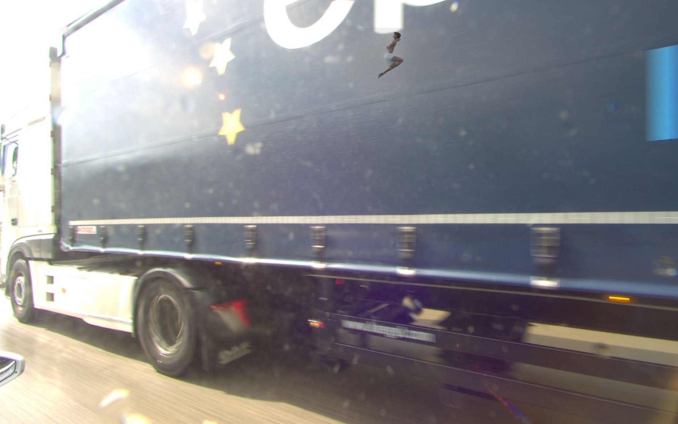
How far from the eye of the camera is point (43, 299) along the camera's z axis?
4.92 m

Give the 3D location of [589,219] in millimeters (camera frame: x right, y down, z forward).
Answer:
(1149, 33, 1622)

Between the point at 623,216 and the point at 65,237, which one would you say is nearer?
the point at 623,216

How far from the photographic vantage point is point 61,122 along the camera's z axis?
4936 millimetres

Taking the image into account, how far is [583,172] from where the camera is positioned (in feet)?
5.55

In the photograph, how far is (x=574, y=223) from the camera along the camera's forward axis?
1644 mm

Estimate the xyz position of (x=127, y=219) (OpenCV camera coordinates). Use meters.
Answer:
(-2.27, 0.08, 3.81)

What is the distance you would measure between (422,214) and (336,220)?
57cm

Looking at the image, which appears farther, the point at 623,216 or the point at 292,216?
the point at 292,216

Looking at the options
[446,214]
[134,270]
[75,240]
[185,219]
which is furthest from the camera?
[75,240]

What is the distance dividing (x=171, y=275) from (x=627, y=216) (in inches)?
150

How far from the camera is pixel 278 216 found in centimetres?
259

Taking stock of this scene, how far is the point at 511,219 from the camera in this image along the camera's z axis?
5.86 feet

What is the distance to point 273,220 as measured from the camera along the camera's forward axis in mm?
2608

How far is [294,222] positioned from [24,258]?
549cm

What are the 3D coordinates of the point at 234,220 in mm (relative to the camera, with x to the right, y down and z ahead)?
(-865, 72, 2926)

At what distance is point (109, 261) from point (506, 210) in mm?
5425

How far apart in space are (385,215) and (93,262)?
15.8 feet

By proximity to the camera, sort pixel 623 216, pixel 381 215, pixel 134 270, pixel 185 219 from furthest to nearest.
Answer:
pixel 134 270 > pixel 185 219 > pixel 381 215 > pixel 623 216

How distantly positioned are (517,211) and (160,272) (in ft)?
11.7

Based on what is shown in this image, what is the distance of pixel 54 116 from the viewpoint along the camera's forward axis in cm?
503

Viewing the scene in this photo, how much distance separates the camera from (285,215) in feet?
8.45

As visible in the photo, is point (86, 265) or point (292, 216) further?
point (86, 265)
